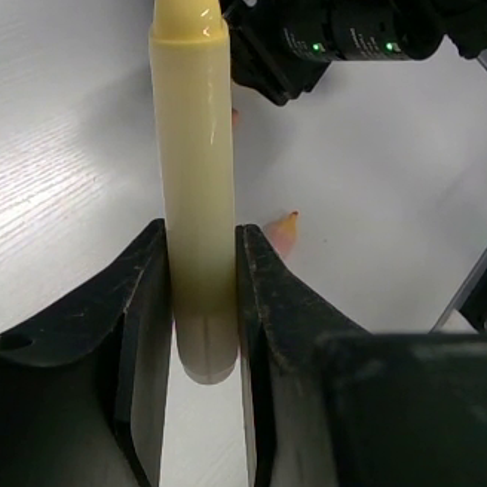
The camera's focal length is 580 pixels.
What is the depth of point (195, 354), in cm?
12.3
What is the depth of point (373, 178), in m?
0.557
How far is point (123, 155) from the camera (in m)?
0.442
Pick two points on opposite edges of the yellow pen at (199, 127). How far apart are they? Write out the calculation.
Physical span ~ 1.4 cm
Edges: (156, 129), (230, 127)
Span in the image = sqrt((230 - 156)**2 + (129 - 127)**2) = 74 px
